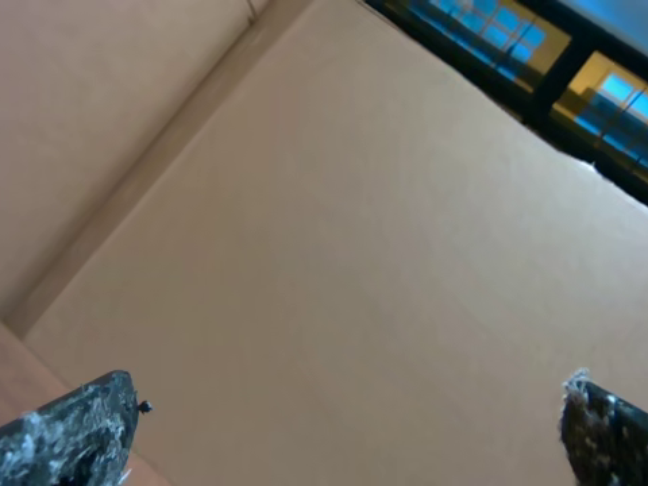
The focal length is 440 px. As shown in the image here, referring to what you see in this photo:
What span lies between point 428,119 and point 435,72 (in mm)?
77

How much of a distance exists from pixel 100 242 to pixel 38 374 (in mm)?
218

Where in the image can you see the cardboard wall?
(330, 272)

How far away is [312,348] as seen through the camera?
0.654 meters

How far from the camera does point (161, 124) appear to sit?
783mm

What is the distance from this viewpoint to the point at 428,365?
2.037ft

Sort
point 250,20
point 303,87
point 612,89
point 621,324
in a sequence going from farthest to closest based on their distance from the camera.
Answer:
point 612,89 → point 250,20 → point 303,87 → point 621,324

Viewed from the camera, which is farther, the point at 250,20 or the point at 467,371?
the point at 250,20

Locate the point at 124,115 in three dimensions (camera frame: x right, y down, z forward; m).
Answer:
(-0.309, -0.199, 0.707)

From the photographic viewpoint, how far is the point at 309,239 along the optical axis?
0.676 meters

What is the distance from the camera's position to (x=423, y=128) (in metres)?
0.661

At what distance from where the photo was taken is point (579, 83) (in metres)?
2.291

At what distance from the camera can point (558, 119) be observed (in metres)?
2.319

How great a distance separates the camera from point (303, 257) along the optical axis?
67.5 cm

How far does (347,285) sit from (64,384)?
0.467m

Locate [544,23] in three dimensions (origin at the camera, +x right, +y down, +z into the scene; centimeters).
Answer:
(125.0, -124.3, 238.0)

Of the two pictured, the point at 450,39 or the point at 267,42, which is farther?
the point at 450,39

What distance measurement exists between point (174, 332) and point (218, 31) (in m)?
0.502
